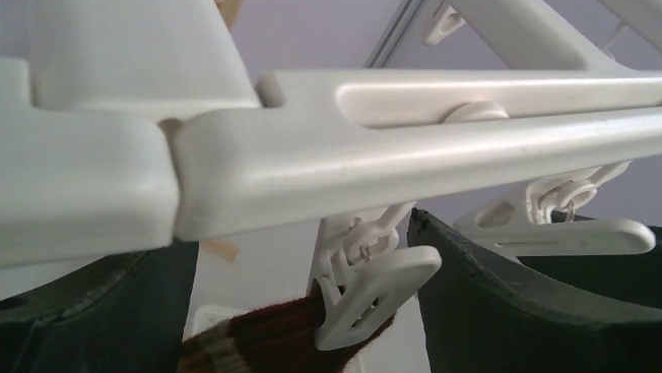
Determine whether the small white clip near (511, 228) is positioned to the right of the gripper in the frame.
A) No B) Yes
B)
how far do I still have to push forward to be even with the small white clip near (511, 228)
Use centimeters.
1.2 cm
